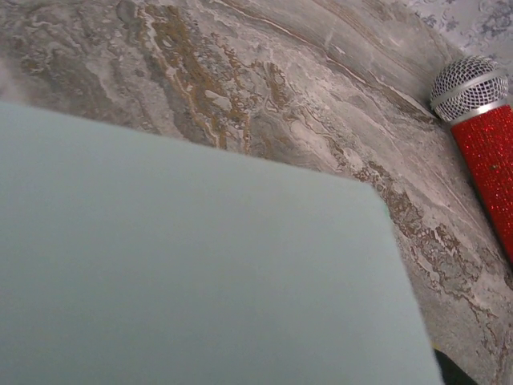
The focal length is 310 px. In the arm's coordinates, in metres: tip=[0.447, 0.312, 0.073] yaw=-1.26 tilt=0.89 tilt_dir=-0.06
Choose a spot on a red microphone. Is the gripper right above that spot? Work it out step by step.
Red microphone: pixel (469, 91)
Where the gripper would land: (211, 313)
Gap right in the image ≈ 0.170 m
Gap up in the image ≈ 0.145 m
Image right, in the arm's axes = (cos(yaw), sin(yaw)) = (cos(-1.26), sin(-1.26)) = (0.306, -0.952)
Image up, in the arm's axes = (-sin(yaw), cos(yaw)) = (0.952, 0.306)
Move = gap right · image right + gap up · image up = 0.170 · (0.306, -0.952) + 0.145 · (0.952, 0.306) = (0.190, -0.117) m
New position = tip + move = (0.447, 0.312) + (0.190, -0.117) = (0.637, 0.195) m
Length of the move = √(0.190² + (-0.117)²) = 0.223 m
Lined up (within 0.02 m)? 0.223 ≥ 0.02, so no
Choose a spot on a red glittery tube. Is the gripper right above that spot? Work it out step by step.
Red glittery tube: pixel (483, 136)
Where the gripper would land: (211, 313)
Gap right in the image ≈ 0.188 m
Gap up in the image ≈ 0.116 m
Image right, in the arm's axes = (cos(yaw), sin(yaw)) = (cos(-1.26), sin(-1.26)) = (0.306, -0.952)
Image up, in the arm's axes = (-sin(yaw), cos(yaw)) = (0.952, 0.306)
Move = gap right · image right + gap up · image up = 0.188 · (0.306, -0.952) + 0.116 · (0.952, 0.306) = (0.168, -0.143) m
New position = tip + move = (0.447, 0.312) + (0.168, -0.143) = (0.615, 0.169) m
Length of the move = √(0.168² + (-0.143)²) = 0.221 m
Lined up (within 0.02 m)? 0.221 ≥ 0.02, so no
